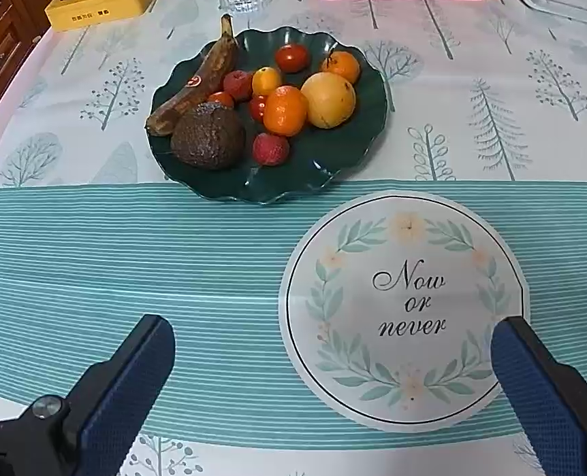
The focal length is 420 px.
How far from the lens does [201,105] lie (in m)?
0.348

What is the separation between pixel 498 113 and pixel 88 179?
442mm

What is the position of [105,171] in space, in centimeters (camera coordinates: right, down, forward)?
(-19.7, -6.6, 40.3)

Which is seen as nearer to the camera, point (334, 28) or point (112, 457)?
point (112, 457)

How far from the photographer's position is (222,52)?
16.12 inches

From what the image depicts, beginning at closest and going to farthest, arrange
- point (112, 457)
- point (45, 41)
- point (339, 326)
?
point (112, 457)
point (339, 326)
point (45, 41)

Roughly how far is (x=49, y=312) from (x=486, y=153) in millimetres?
444

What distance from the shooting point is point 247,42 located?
0.447 metres

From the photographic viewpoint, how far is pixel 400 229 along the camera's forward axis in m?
0.347

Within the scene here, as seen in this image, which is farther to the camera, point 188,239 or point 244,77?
point 244,77

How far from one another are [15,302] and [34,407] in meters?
0.347

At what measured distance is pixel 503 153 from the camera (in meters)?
0.375

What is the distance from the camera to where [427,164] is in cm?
37.6

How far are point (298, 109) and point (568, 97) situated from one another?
33.4 cm

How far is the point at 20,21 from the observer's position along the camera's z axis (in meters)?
1.244

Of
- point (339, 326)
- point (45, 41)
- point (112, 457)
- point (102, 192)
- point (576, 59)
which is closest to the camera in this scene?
point (112, 457)

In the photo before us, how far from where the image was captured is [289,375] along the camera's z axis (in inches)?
11.79

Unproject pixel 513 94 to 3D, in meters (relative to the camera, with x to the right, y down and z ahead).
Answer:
(0.250, -0.163, 0.411)

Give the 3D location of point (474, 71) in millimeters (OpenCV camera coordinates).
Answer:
(211, -195, 432)

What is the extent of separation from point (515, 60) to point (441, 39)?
0.327 ft

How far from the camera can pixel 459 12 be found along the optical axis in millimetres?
493

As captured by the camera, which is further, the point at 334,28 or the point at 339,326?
the point at 334,28

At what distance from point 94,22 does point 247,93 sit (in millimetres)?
364
